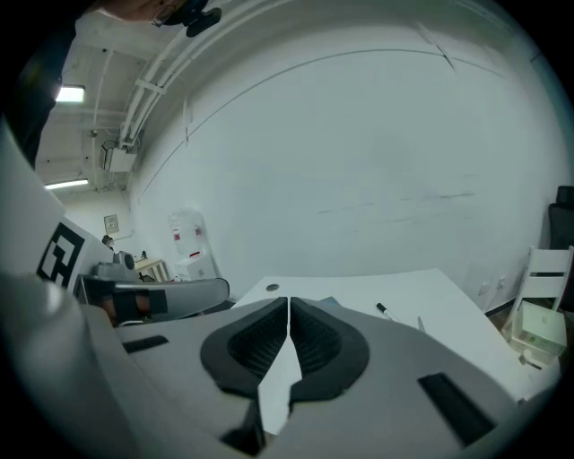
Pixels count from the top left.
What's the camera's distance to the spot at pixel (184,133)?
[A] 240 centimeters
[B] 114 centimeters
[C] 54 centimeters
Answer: [B]
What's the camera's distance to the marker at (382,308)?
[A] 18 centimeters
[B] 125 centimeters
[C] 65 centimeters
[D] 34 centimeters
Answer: [D]
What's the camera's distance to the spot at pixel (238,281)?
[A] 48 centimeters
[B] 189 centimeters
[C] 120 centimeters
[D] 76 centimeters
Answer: [C]
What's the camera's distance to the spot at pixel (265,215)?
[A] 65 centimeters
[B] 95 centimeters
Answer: [B]
